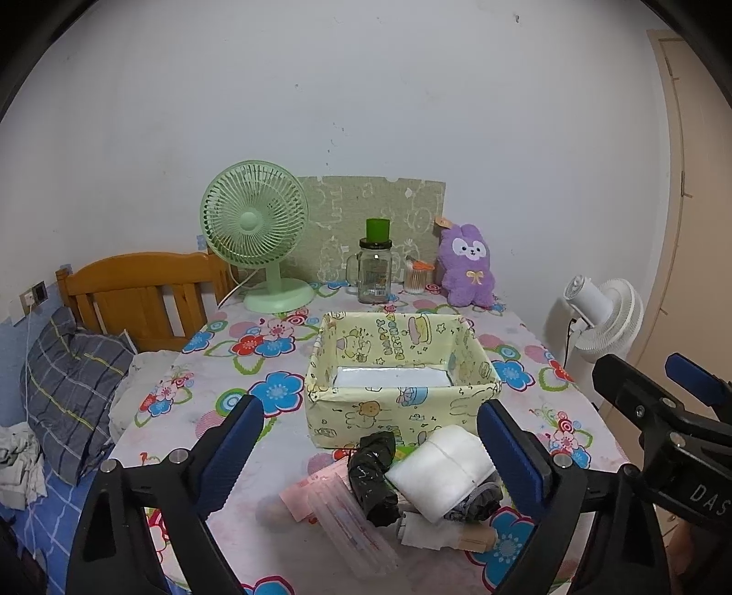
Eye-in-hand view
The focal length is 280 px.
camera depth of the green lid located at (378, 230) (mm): 576
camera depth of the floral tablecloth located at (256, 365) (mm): 424
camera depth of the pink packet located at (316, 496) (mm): 231
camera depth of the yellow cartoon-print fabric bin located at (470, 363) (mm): 325
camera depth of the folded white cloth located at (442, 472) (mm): 219
